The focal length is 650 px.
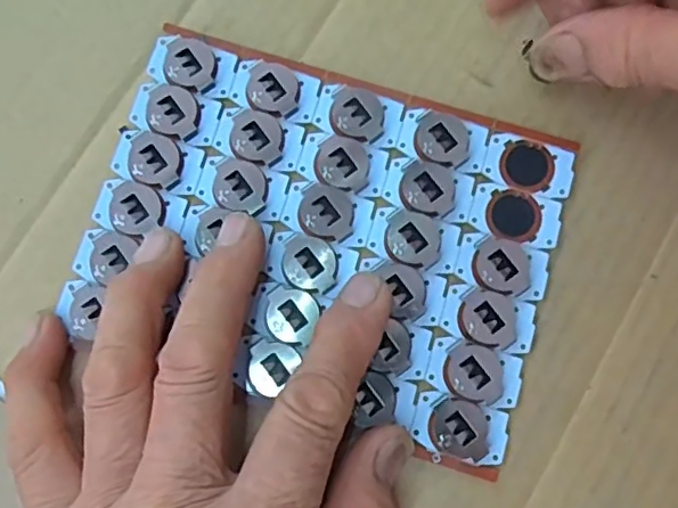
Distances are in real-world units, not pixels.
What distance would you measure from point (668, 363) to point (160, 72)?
195 mm

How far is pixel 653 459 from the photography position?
20.6 centimetres

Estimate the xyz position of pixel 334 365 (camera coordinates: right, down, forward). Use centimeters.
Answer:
(-0.1, 3.1, 18.1)

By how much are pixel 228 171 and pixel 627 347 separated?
14.3 cm

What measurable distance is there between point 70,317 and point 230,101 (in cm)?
9.0

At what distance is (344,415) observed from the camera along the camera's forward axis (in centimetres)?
17.6

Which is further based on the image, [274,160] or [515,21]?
[515,21]

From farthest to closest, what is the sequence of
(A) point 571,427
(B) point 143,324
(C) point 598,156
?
(C) point 598,156 → (A) point 571,427 → (B) point 143,324

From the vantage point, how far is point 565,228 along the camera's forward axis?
8.73 inches

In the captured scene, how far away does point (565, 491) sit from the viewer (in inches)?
8.01

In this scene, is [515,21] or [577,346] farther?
[515,21]

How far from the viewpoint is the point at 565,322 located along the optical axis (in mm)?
214

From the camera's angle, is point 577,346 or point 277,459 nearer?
point 277,459

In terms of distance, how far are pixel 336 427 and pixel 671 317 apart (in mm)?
121

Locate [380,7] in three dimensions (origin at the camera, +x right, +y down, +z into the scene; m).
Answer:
(0.015, -0.089, 0.237)

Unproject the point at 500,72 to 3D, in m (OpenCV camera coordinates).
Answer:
(0.057, -0.064, 0.233)

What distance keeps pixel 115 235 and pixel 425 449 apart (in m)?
0.121

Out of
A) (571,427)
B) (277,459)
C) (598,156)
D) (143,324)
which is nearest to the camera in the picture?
(277,459)

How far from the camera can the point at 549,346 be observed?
0.696ft

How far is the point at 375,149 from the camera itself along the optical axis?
222 millimetres

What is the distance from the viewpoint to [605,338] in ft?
0.701

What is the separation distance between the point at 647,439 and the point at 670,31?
0.122 m

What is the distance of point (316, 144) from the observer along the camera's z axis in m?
0.222
